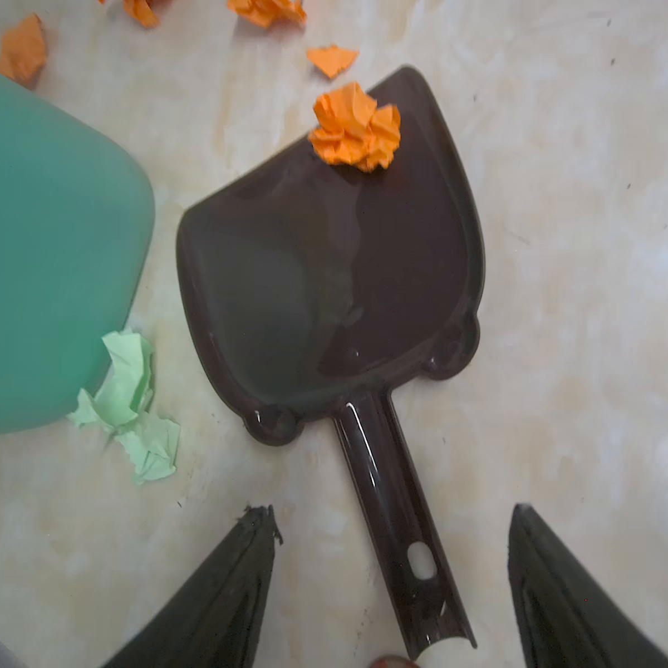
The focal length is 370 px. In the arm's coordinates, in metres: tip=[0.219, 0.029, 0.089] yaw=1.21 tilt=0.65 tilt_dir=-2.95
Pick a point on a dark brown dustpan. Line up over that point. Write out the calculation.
Dark brown dustpan: pixel (332, 260)
Where the gripper would land: (449, 448)
Error right in the image ≈ -0.059 m
Error up in the image ≈ 0.087 m
Image right, in the arm's axes = (cos(yaw), sin(yaw)) = (cos(1.21), sin(1.21)) = (0.353, 0.936)
Image up, in the arm's axes = (-sin(yaw), cos(yaw)) = (-0.936, 0.353)
Move = error right · image right + error up · image up = -0.059 · (0.353, 0.936) + 0.087 · (-0.936, 0.353) = (-0.102, -0.025) m
Goal = tip + move = (0.219, 0.029) + (-0.102, -0.025) = (0.117, 0.004) m
Distance to move = √((-0.102)² + (-0.025)²) = 0.105 m
Lined up before the move (within 0.02 m)? 0.105 ≥ 0.02, so no
